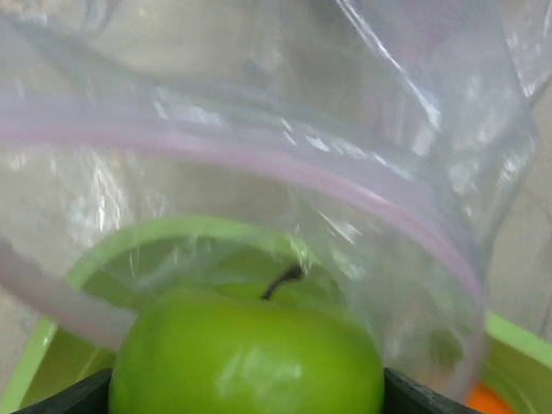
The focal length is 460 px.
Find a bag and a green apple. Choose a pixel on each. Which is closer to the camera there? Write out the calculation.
Bag: at (340, 110), depth ≈ 25.1 cm
Green apple: at (248, 379), depth ≈ 9.5 cm
Compare the depths: 9.5 < 25.1
Answer: green apple
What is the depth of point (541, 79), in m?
0.250
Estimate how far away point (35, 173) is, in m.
0.257
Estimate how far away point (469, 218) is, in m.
0.253
